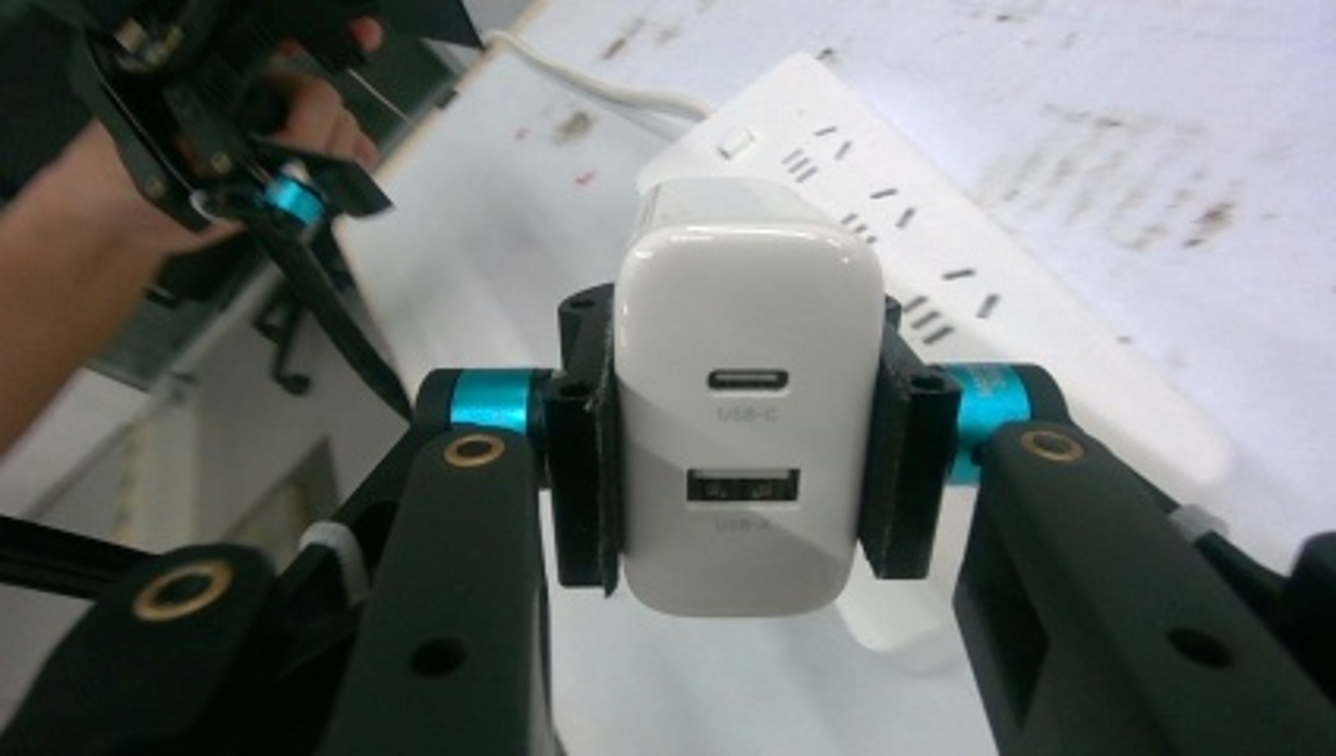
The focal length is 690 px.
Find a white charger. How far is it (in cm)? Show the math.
Location: (748, 300)
Opposite edges: (622, 398), (871, 398)
Size in the image = 871 − 622 = 249 px
Actual size ≈ 3.2 cm
Distance = focal length × actual size ÷ size in the image = 690 × 3.2 ÷ 249 = 8.9 cm
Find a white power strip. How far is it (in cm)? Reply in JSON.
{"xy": [795, 133], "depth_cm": 24.8}
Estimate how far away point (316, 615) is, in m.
0.064
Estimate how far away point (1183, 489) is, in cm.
13.3
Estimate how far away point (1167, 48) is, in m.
0.218
